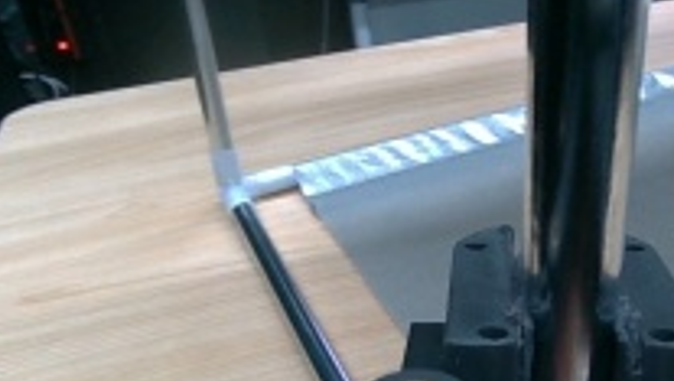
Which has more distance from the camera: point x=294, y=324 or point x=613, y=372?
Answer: point x=294, y=324
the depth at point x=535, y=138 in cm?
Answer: Maybe 7.2 centimetres.
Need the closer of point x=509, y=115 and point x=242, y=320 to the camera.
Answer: Closer: point x=242, y=320
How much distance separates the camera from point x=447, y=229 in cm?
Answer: 29.4 centimetres or so.
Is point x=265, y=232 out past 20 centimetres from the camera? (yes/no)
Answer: yes
